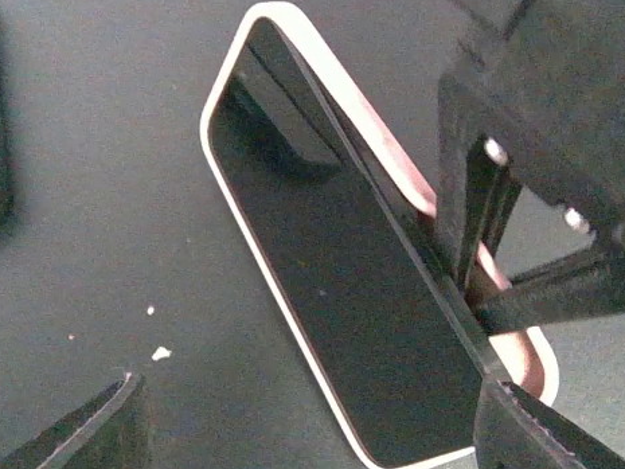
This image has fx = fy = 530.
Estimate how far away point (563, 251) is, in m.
0.211
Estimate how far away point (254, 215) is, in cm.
19.9
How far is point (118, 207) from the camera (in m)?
0.225
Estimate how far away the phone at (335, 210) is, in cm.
16.4
